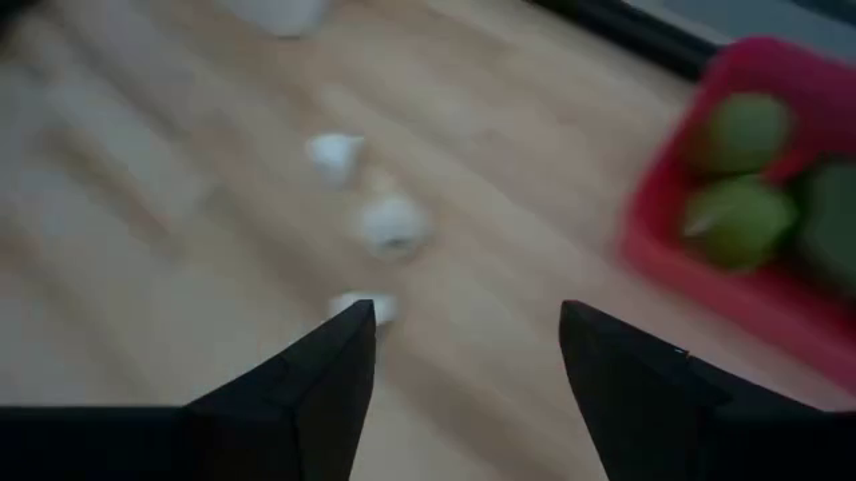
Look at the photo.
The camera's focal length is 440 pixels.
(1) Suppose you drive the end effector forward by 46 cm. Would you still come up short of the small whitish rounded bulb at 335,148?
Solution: No.
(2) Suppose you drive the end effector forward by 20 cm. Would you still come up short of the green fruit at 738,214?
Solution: No.
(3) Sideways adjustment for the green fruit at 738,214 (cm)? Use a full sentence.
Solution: The left-right offset of the green fruit at 738,214 with respect to the end effector is 14.1 cm to the right.
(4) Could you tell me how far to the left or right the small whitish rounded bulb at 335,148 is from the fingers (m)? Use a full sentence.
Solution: The lateral shift required before the jaws line up with the small whitish rounded bulb at 335,148 is 0.077 m to the left.
